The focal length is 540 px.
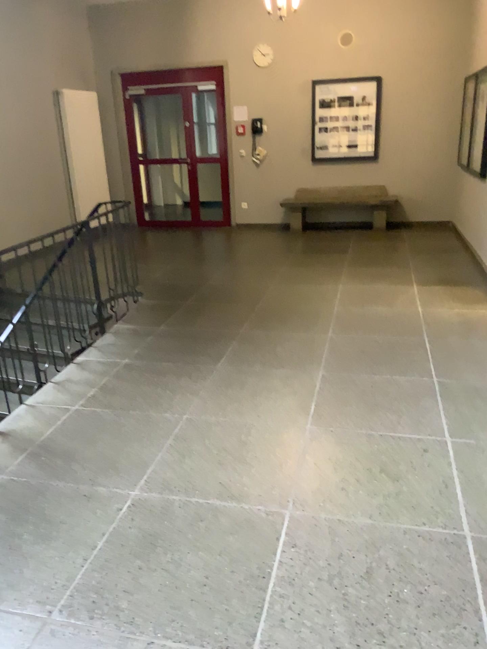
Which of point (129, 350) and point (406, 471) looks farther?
point (129, 350)

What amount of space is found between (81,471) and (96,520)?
378 millimetres

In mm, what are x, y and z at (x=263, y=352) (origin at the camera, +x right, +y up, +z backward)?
(149, -245, -3762)

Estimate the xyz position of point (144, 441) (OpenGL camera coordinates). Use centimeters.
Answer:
(-50, -64, -277)

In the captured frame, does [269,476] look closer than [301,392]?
Yes

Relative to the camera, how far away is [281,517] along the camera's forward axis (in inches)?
85.4

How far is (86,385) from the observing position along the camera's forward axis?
134 inches

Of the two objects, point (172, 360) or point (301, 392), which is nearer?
point (301, 392)

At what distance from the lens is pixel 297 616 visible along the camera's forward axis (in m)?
1.75

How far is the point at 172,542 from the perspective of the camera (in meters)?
2.06

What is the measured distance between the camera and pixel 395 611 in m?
1.74

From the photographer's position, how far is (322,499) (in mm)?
2262

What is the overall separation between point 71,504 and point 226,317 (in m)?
2.37

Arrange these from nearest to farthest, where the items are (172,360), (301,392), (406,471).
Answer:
(406,471), (301,392), (172,360)

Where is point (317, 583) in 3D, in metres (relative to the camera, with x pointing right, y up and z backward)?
(0.26, -0.92, -1.85)

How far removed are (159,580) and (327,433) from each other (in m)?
1.17

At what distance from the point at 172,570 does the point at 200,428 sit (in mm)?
982

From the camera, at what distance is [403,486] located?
2314 millimetres

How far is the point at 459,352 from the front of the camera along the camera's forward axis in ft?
11.8

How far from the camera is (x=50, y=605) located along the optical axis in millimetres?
1817

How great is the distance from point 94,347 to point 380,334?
212cm

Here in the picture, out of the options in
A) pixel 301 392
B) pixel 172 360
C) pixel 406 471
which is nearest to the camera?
pixel 406 471

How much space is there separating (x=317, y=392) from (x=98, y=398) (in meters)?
1.30
